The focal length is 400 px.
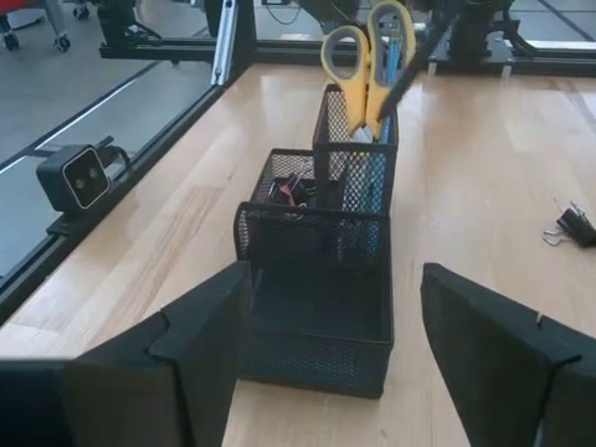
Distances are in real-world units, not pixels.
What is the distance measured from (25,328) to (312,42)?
23.01 inches

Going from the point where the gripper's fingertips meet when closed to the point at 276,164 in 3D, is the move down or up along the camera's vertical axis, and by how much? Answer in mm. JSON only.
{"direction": "up", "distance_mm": 72}

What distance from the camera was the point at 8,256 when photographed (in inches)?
54.22

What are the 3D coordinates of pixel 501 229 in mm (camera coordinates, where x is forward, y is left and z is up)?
(323, -163, -5)

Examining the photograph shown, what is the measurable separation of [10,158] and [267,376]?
2192 mm

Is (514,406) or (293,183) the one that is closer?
(514,406)

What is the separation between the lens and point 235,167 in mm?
415

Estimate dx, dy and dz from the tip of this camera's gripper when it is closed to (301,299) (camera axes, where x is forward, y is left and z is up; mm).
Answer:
(164, 9, -32)

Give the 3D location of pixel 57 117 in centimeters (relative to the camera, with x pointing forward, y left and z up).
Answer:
(224.0, 133.0, 58.8)

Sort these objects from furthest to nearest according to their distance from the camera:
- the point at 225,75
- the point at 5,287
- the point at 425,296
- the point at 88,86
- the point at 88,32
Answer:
the point at 88,32 > the point at 88,86 > the point at 225,75 > the point at 5,287 > the point at 425,296

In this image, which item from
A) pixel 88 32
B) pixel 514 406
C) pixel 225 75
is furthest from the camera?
pixel 88 32

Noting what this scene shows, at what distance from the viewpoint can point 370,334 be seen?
24.9 cm

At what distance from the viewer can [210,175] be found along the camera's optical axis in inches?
15.90

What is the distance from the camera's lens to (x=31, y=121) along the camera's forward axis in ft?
7.29

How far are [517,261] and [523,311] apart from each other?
9.72 inches

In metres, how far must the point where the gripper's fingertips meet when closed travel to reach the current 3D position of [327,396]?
0.13

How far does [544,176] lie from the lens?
1.247 feet

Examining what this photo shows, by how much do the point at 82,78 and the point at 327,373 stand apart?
3062mm

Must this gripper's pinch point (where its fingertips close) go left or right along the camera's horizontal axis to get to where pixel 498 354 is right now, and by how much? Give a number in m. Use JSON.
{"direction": "right", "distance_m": 0.024}

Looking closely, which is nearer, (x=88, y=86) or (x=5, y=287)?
(x=5, y=287)

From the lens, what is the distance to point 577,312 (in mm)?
256

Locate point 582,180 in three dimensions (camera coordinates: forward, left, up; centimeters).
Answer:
(37.1, -26.6, 4.0)

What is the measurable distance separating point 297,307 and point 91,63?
3.30 m

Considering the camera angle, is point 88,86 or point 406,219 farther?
point 88,86

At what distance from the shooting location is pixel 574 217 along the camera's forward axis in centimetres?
31.1

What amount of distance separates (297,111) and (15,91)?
2.83m

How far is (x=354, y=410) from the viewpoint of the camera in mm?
213
